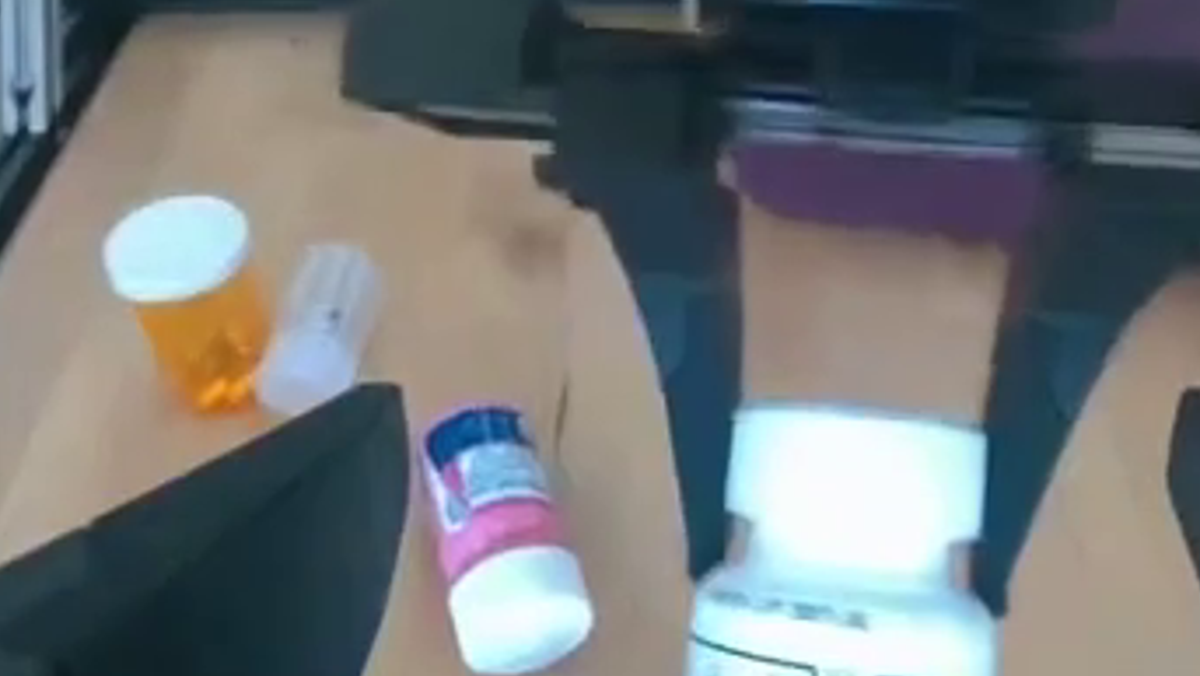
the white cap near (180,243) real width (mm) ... 45
